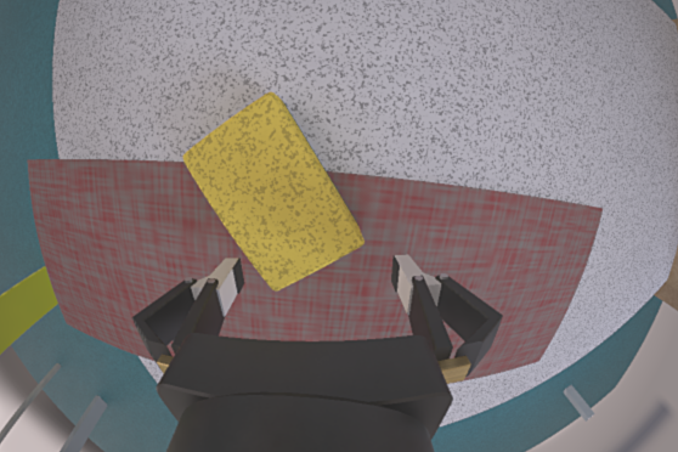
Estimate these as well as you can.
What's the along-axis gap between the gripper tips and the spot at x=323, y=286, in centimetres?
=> 2.3 cm
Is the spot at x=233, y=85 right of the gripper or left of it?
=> left
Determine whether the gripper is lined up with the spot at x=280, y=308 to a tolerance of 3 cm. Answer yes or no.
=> no
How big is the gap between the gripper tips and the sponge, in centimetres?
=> 5.9 cm
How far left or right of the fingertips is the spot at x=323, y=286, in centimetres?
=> 0.4 cm to the right
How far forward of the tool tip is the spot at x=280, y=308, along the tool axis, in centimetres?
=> 2.2 cm
